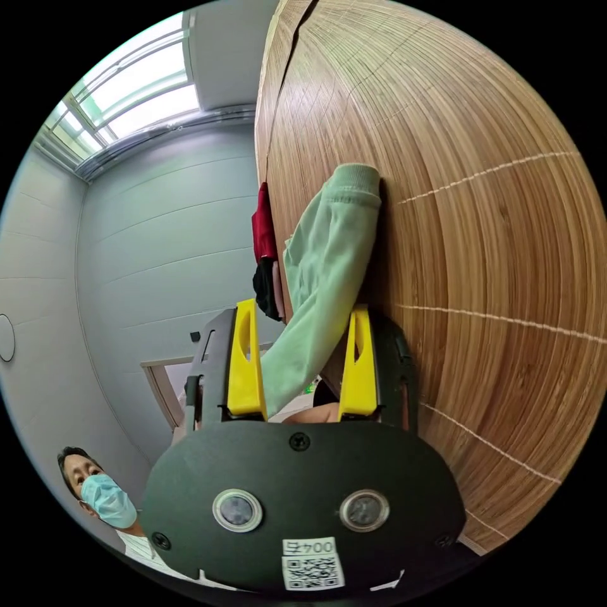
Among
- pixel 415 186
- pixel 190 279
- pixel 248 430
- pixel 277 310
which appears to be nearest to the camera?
pixel 248 430

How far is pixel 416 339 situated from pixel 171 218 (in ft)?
7.821

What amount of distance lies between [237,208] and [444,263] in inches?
84.71

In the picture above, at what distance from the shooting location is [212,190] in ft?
5.227

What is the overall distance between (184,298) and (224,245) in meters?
0.737

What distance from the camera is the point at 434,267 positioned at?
86mm

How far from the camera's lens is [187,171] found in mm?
1441

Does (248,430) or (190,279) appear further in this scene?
(190,279)

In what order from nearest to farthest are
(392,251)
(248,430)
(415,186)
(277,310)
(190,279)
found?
(248,430) → (415,186) → (392,251) → (277,310) → (190,279)

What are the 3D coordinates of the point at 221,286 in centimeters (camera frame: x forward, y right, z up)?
(177.9, -92.8, 25.2)

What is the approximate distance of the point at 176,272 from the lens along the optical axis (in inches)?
63.45

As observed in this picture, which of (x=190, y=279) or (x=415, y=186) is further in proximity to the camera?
(x=190, y=279)

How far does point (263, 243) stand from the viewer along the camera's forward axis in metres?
0.842

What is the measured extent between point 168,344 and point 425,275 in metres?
2.347

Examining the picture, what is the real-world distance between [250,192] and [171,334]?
1864 mm

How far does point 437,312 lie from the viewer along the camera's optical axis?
0.298 ft

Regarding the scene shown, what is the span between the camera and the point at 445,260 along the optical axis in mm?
79

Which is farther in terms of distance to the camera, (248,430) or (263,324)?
(263,324)

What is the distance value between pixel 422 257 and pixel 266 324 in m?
1.916

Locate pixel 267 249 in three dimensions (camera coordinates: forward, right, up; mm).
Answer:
(840, -197, 302)

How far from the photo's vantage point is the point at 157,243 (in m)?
1.492

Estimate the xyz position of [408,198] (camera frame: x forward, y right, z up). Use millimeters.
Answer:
(88, 65, 70)

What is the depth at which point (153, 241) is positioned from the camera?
4.831ft
